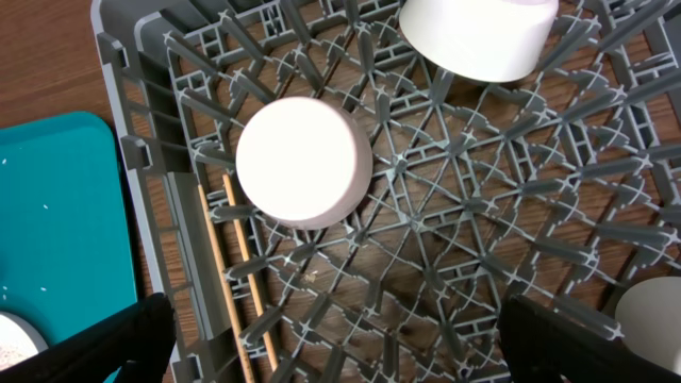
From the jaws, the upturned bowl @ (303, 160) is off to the left as seen in the photo.
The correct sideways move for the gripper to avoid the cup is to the left.
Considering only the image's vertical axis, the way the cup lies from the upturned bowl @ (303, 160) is up.
